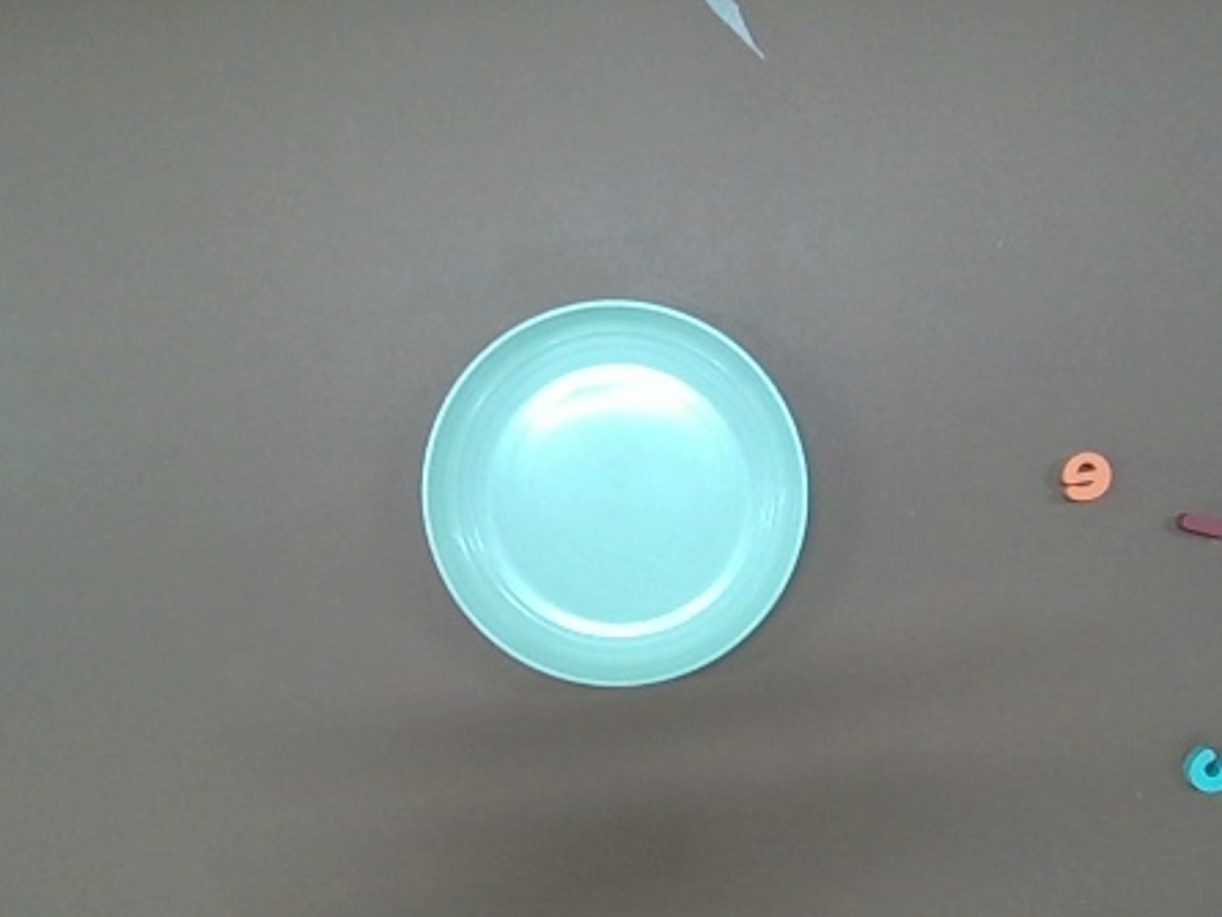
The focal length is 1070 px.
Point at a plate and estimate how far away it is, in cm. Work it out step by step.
Position in the image: (613, 484)
Opposite edges: (615, 300), (615, 685)
Size in pixels = 685 - 300 = 385 px
True size ≈ 19.7 cm
Distance = focal length · true size / size in pixels = 1070 · 19.7 / 385 = 54.8 cm
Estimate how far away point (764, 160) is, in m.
0.551
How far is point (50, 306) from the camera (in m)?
0.558
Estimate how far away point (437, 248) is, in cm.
55.5
